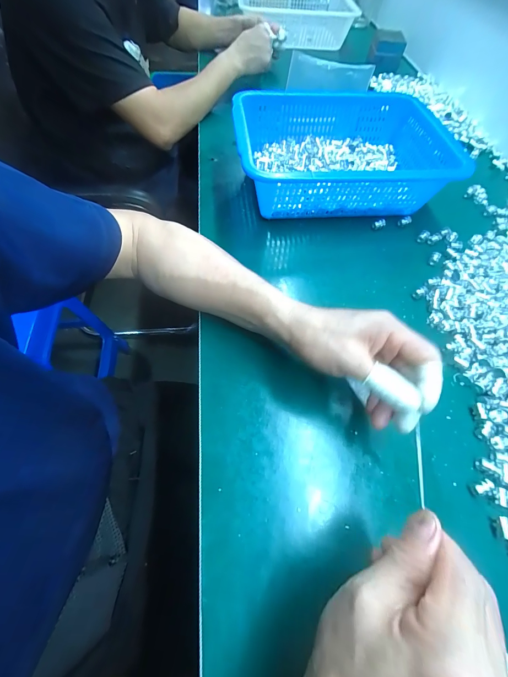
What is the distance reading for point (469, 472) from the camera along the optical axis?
11.99 inches

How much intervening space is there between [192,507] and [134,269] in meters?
0.362

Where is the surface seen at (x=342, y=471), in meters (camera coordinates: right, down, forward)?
(0.081, 0.120, 0.298)

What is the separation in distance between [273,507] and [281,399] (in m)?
0.095

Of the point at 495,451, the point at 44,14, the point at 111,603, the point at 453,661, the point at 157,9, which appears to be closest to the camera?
the point at 453,661

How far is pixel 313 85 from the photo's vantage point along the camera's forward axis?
0.450 m

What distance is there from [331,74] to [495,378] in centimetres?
48.1

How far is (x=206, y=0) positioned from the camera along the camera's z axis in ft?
3.890

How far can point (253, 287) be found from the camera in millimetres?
300

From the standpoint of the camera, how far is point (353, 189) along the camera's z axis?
0.398 metres

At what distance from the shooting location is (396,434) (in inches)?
12.33

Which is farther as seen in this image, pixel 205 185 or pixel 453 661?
pixel 205 185

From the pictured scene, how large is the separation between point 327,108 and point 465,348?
426 mm

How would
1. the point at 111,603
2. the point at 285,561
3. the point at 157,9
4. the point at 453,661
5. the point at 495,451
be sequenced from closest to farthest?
1. the point at 453,661
2. the point at 285,561
3. the point at 495,451
4. the point at 111,603
5. the point at 157,9

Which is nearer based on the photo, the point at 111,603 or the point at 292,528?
the point at 292,528

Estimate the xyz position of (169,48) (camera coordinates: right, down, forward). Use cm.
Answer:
(-22.3, -76.7, 74.2)

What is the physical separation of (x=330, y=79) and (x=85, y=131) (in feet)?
1.729

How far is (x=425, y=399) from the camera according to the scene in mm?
252

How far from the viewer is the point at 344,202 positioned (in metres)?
0.424

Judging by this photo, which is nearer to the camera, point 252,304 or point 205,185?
point 252,304

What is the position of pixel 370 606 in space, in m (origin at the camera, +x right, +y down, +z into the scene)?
(0.061, 0.140, 0.178)

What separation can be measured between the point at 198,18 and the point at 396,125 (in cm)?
60.6

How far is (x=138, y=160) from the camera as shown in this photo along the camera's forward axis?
2.243 feet
